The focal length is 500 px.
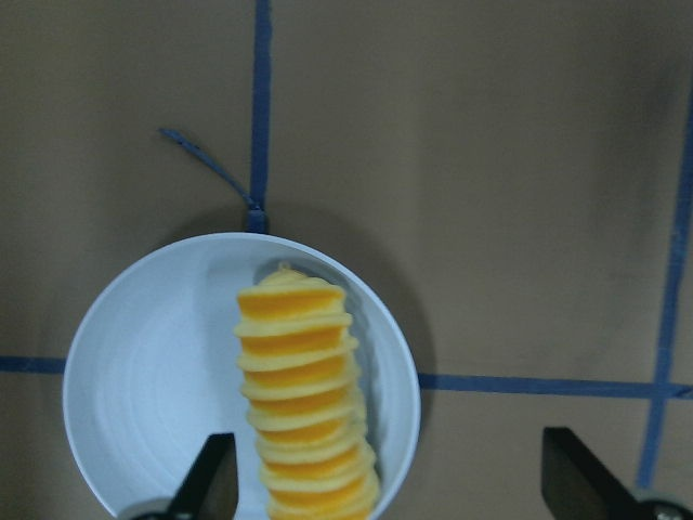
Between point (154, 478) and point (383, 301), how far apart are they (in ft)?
0.59

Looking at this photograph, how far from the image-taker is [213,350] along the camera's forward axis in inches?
11.88

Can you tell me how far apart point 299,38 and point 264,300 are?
0.15m

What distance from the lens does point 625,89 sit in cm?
27.6

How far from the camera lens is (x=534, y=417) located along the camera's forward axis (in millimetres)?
304

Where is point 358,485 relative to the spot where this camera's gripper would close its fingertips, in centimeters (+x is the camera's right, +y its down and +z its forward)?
(-0.8, 6.4, 11.0)

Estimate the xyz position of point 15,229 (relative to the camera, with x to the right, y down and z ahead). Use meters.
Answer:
(-0.201, -0.016, 0.297)

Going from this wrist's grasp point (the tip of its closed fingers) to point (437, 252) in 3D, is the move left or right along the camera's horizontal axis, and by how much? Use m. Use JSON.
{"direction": "right", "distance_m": 0.039}

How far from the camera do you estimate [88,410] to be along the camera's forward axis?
0.954 ft

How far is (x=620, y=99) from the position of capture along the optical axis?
276 mm

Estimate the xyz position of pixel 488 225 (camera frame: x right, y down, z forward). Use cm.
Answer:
(7.8, -1.8, 28.8)

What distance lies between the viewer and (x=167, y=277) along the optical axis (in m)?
0.28

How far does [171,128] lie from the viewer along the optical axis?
0.937 feet

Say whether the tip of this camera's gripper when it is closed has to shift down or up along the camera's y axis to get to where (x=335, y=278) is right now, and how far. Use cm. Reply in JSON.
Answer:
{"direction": "up", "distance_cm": 4.7}

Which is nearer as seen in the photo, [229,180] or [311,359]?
[311,359]

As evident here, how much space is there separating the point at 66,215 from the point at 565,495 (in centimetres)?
29.2

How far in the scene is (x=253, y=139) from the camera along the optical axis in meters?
0.28

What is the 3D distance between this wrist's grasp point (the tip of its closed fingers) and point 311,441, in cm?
11.3

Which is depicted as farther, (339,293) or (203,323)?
(203,323)

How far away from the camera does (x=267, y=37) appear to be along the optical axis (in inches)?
10.93

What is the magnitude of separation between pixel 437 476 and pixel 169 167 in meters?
0.25

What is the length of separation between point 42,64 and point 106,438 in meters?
0.22

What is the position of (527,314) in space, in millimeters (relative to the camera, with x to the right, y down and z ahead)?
(103, 34, 295)

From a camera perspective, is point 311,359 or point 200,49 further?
point 200,49

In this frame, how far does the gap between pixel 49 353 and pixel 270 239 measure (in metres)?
0.16
